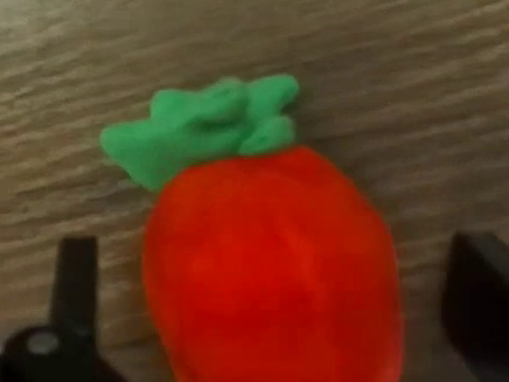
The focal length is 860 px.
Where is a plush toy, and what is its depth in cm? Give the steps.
Position in the image: (266, 265)
Edges: (148, 308), (391, 238)
Size in the image = sqrt((391 - 148)**2 + (308 - 238)**2) = 253 px
Real size ~ 4.7 cm
Depth = focal length * real size / size in the image = 860 * 4.7 / 253 = 16.0 cm
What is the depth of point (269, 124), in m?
0.171
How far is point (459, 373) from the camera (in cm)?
18.4
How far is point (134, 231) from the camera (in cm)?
19.3
